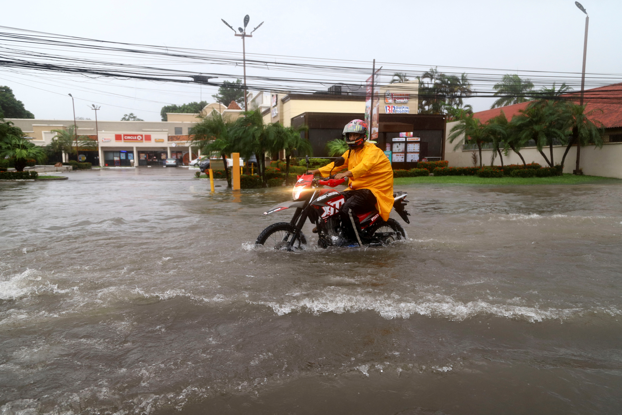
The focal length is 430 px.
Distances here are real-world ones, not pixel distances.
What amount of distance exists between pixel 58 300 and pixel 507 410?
155 inches

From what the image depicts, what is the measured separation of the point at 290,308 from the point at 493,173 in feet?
76.9

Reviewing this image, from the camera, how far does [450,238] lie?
721 centimetres

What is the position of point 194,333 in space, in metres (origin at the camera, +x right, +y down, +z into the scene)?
(-0.91, 0.99, 3.37)

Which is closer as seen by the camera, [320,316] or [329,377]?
[329,377]

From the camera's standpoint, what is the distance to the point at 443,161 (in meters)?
27.3

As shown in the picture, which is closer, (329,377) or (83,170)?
(329,377)

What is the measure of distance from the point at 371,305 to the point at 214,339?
4.86ft

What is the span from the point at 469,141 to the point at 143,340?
2714 centimetres

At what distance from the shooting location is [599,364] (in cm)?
289

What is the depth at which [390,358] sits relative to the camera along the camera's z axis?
9.74 feet

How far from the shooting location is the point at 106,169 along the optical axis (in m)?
49.8

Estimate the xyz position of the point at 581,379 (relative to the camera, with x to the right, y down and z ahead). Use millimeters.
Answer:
(1702, 1082, 2701)

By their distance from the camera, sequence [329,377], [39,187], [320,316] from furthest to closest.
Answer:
[39,187]
[320,316]
[329,377]

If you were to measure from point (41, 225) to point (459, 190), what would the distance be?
574 inches

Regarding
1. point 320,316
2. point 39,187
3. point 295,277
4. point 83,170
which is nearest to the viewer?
point 320,316

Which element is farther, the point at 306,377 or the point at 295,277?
the point at 295,277

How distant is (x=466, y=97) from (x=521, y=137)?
6.75 meters

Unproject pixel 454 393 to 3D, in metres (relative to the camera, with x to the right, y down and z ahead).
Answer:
(0.85, 1.11, 2.55)

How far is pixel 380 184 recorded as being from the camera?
593cm

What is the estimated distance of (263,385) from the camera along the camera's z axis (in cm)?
264

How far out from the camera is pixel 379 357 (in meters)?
2.98

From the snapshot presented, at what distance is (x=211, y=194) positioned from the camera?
16500 millimetres
